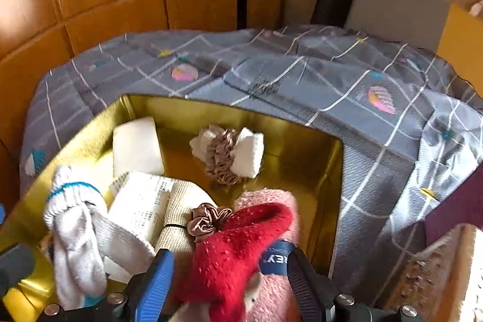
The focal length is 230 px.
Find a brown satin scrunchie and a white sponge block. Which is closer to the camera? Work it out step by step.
Brown satin scrunchie: pixel (209, 218), depth ≈ 15.4 cm
White sponge block: pixel (136, 151), depth ≈ 24.4 cm
Comparison: 15.4 < 24.4
Answer: brown satin scrunchie
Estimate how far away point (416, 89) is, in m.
0.302
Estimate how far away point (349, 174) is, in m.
0.235
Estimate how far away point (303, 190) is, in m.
0.228
